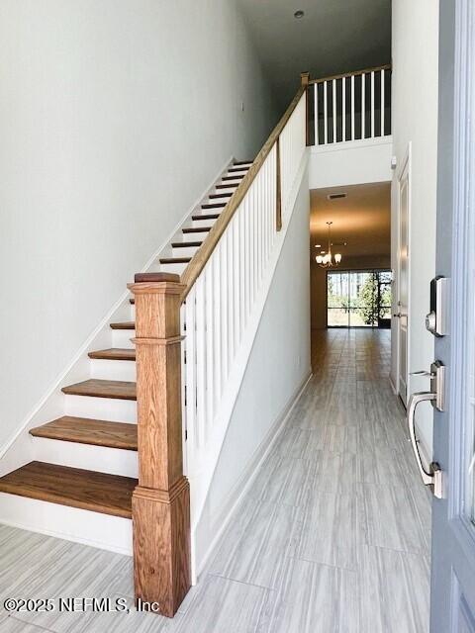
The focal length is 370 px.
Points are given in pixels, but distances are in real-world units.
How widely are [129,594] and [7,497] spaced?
83 cm

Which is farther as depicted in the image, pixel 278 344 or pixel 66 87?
pixel 278 344

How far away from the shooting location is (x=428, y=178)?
7.86 feet

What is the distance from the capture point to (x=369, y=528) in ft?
5.88

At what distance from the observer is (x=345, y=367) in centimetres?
590

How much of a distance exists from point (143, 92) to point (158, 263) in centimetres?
145

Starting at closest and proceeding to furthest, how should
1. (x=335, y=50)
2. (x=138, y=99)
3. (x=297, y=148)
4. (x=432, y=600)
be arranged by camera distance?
1. (x=432, y=600)
2. (x=138, y=99)
3. (x=297, y=148)
4. (x=335, y=50)

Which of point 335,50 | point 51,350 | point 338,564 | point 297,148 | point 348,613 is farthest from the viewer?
point 335,50

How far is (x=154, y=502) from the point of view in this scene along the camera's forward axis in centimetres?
135

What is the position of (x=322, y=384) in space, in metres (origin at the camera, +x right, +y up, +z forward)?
(1.07, -0.86, 4.66)

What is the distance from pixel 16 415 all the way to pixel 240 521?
4.29 ft

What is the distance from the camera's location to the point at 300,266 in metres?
4.13

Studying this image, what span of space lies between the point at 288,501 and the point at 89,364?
1.53 meters

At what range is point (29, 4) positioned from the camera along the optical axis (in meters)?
2.04

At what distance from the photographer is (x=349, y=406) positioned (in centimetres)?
371

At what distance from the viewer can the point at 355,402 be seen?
388 centimetres

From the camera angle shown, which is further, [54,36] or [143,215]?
[143,215]

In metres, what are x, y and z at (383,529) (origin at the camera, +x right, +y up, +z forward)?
(0.70, -1.03, 1.78)

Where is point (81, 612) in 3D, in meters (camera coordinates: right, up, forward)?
(-0.57, -1.09, 1.36)

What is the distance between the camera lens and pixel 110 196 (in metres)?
2.72

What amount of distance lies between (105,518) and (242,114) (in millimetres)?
5832

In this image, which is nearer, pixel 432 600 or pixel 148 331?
pixel 432 600

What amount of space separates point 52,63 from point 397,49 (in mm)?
3474
